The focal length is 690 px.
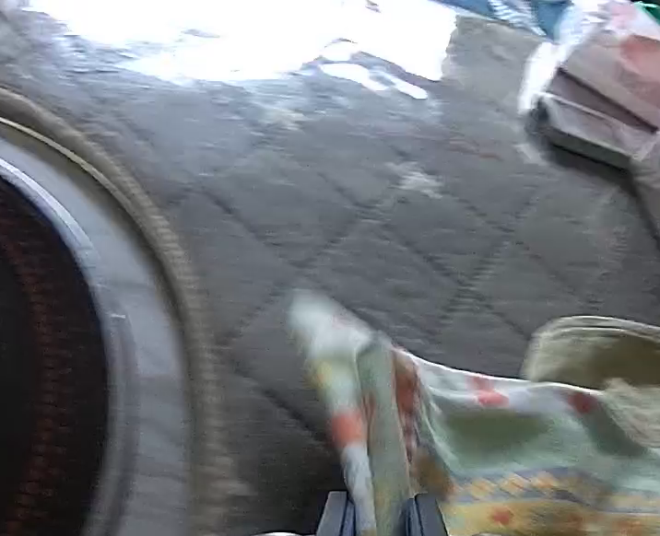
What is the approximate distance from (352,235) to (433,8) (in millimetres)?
285

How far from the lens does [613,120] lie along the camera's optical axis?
0.458 metres

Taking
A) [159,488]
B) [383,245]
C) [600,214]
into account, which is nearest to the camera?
[159,488]

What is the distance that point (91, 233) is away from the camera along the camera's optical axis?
243 mm

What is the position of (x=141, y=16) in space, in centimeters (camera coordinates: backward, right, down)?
(-34.7, -10.4, -13.9)

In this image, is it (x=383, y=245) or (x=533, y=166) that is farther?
(x=533, y=166)

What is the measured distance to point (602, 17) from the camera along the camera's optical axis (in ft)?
1.593

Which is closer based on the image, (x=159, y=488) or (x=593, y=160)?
(x=159, y=488)

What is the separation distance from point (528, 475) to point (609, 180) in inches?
11.08

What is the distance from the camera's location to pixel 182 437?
0.205 m

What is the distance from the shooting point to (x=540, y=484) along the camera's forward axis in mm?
192

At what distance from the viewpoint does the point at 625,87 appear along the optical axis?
1.608 feet

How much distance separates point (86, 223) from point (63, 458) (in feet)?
0.305

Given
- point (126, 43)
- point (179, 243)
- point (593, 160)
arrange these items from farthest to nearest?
point (593, 160), point (126, 43), point (179, 243)

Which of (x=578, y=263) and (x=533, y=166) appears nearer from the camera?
(x=578, y=263)

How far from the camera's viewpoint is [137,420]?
0.669ft

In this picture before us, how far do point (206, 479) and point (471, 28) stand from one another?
415mm

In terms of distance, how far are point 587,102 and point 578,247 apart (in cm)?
18.3

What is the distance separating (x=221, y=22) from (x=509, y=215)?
193mm

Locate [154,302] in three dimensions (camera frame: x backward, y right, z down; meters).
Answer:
(-0.234, -0.061, 0.011)

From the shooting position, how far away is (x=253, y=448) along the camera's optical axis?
20.8 cm

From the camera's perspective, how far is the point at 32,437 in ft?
0.616

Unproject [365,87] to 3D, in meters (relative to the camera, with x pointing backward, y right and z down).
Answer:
(-0.375, 0.019, -0.102)
